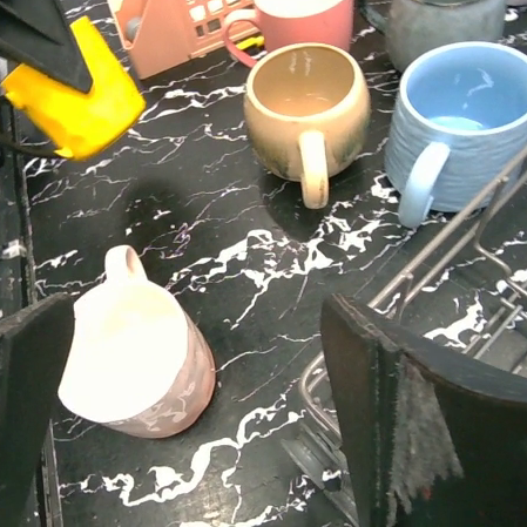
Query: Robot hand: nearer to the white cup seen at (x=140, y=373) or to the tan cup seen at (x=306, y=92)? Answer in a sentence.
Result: Weighing the white cup seen at (x=140, y=373) against the tan cup seen at (x=306, y=92), the one closer to the hand is the white cup.
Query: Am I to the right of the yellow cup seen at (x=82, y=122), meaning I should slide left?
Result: yep
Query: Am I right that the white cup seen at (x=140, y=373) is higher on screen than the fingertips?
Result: Nope.
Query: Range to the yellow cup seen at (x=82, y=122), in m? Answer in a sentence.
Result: From the viewpoint of this photo, the yellow cup seen at (x=82, y=122) is 0.355 metres away.
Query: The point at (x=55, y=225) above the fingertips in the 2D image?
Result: Yep.
